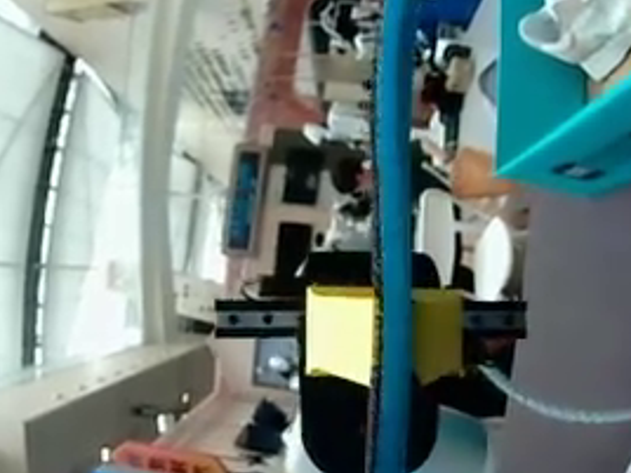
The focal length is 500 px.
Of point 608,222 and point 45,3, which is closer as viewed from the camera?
point 608,222

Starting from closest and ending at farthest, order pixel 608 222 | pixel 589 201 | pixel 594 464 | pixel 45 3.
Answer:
1. pixel 594 464
2. pixel 608 222
3. pixel 589 201
4. pixel 45 3

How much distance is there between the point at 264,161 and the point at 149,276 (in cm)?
251.0

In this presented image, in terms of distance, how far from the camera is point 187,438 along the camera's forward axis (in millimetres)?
5817

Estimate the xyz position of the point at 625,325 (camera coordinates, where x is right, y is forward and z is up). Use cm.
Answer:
(34.7, 47.2, -8.7)

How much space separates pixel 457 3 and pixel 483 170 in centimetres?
255.3

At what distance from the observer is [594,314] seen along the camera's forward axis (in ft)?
1.809

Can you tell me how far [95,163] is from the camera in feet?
24.401

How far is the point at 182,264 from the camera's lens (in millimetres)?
8017

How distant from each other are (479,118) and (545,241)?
370.9 centimetres

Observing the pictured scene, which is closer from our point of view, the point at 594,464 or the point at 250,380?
the point at 594,464

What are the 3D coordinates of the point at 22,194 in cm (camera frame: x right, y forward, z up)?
(-432.7, 646.0, 81.8)

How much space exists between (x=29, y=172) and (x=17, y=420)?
3628 millimetres

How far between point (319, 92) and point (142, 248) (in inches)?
136.68

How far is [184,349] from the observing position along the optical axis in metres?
7.612

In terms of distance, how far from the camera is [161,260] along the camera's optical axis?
7527 millimetres

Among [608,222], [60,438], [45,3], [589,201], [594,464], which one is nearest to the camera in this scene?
[594,464]

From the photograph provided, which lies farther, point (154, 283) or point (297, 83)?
point (154, 283)

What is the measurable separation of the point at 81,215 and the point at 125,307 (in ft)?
5.436

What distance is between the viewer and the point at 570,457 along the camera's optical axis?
0.535m

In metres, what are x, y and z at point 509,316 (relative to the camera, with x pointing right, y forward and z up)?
(0.082, 0.196, -0.032)

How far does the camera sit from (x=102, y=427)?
5.965m

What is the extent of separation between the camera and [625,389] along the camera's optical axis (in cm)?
44.5
